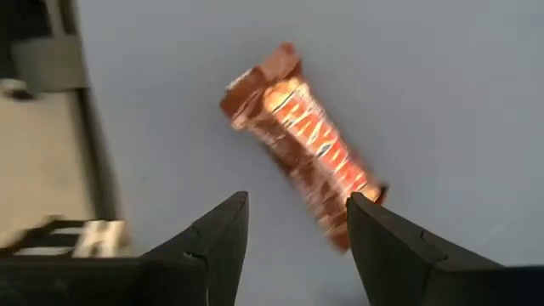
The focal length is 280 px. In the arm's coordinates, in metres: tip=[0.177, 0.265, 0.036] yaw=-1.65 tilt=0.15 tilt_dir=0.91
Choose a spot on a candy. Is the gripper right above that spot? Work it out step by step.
Candy: pixel (302, 145)
Where the gripper would land: (301, 183)
Gap right in the image ≈ 0.000 m
Gap up in the image ≈ 0.018 m
Image right, in the arm's axes = (cos(yaw), sin(yaw)) = (cos(-1.65), sin(-1.65)) = (-0.079, -0.997)
Image up, in the arm's axes = (-sin(yaw), cos(yaw)) = (0.997, -0.079)
Move = gap right * image right + gap up * image up = 0.000 * (-0.079, -0.997) + 0.018 * (0.997, -0.079) = (0.018, -0.001) m
Target = tip + move = (0.177, 0.265) + (0.018, -0.001) = (0.195, 0.264) m
Length of the move = sqrt(0.018^2 + (-0.001)^2) = 0.018 m
Lined up (within 0.02 m)? 0.018 < 0.02, so yes
